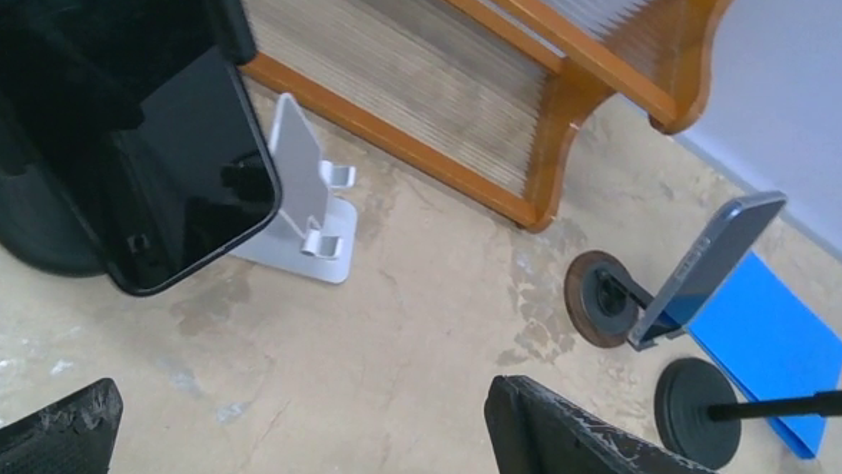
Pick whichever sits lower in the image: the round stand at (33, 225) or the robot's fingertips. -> the robot's fingertips
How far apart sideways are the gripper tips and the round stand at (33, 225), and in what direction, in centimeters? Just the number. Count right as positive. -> -17.9
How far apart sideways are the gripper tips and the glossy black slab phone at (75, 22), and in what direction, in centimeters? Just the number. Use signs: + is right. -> -7.2
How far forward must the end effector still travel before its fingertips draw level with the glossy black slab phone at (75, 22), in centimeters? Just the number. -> 9.5
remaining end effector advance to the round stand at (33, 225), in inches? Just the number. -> 7.5
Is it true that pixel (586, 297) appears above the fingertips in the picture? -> yes
